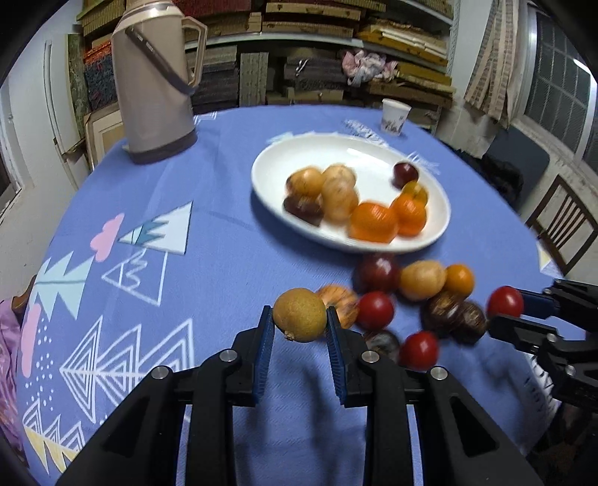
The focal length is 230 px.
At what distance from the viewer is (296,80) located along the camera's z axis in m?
1.076

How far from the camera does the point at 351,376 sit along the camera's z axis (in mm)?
71

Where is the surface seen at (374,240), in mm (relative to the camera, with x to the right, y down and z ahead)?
(68, -12, 203)

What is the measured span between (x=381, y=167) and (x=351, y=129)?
0.688ft

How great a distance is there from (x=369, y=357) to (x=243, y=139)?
450mm

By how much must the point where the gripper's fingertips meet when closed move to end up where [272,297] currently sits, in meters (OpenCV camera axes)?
(-0.024, 0.003, 0.065)

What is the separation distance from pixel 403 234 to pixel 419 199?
0.189 ft

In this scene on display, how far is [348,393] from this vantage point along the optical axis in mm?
64

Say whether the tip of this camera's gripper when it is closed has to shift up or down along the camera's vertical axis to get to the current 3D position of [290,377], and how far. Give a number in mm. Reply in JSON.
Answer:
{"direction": "down", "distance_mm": 55}

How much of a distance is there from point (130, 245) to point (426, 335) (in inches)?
12.56

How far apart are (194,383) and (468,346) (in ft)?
0.736

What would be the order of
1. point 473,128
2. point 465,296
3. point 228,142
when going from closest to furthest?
point 465,296
point 228,142
point 473,128

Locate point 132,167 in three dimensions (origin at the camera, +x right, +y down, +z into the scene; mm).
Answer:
(-340, -176, 350)

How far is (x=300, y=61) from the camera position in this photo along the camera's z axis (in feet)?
3.257

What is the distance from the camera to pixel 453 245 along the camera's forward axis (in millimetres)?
249

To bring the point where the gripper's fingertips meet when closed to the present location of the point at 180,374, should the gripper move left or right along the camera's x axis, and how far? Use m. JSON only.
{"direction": "left", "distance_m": 0.045}

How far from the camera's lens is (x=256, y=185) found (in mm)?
235

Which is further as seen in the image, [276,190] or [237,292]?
[276,190]

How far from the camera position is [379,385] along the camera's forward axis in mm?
63

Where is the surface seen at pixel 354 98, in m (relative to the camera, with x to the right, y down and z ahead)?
(0.357, -1.028, 1.236)

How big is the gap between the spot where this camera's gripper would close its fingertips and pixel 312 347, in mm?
54

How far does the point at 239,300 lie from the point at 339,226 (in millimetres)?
129

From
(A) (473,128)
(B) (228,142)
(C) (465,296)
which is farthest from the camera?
(A) (473,128)

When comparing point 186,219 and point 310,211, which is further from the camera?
point 186,219

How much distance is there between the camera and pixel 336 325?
0.102 meters

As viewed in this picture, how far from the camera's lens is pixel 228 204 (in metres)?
0.272
